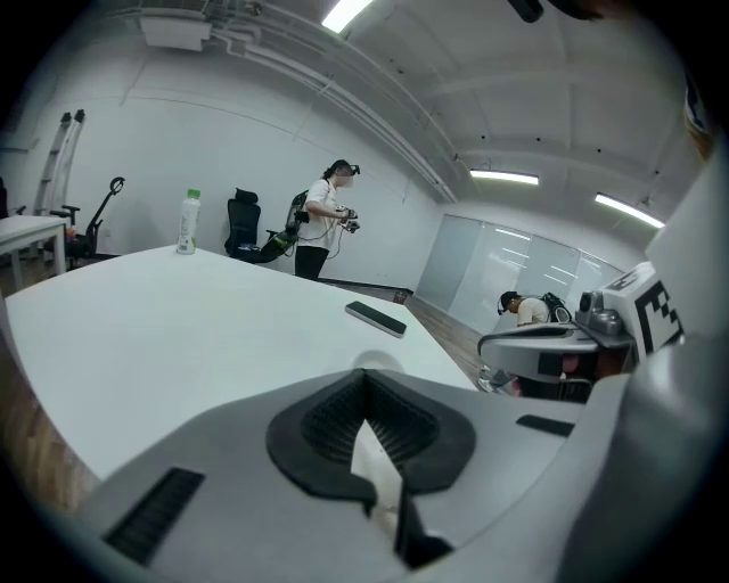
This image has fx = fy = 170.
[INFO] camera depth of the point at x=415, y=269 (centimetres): 466.0
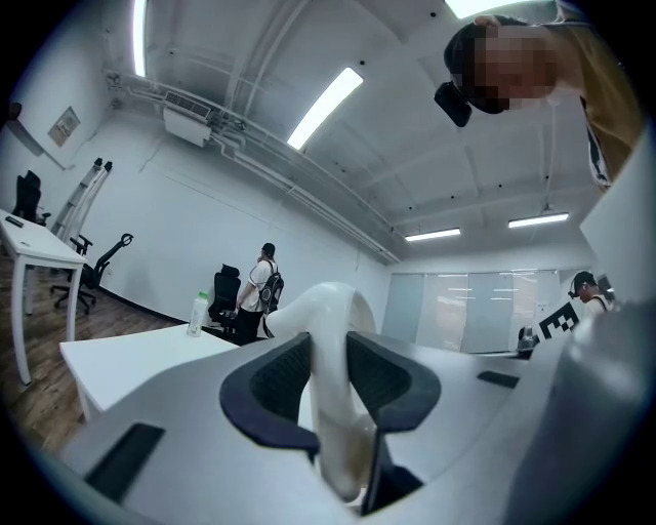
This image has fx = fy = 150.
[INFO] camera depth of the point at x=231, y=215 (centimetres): 229.7
